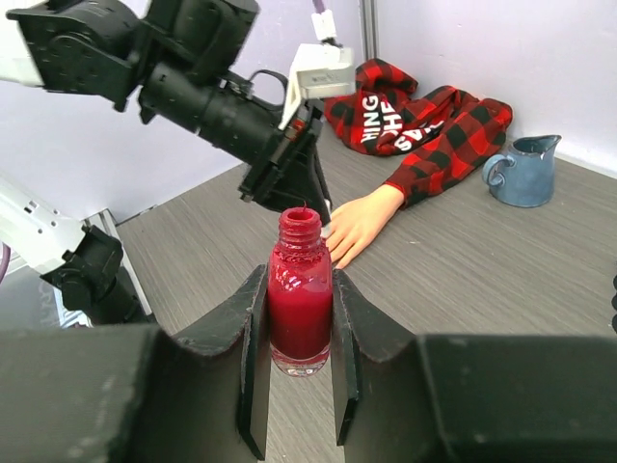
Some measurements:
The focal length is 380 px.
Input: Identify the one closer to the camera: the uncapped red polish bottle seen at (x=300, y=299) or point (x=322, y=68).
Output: The uncapped red polish bottle seen at (x=300, y=299)
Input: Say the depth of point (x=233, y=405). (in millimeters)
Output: ~62 millimetres
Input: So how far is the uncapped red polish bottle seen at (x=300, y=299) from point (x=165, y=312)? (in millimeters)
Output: ~510 millimetres
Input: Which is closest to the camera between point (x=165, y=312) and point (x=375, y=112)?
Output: Point (x=165, y=312)
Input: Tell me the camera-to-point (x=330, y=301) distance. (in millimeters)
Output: ~115 millimetres
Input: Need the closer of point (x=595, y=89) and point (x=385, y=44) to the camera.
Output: Point (x=595, y=89)
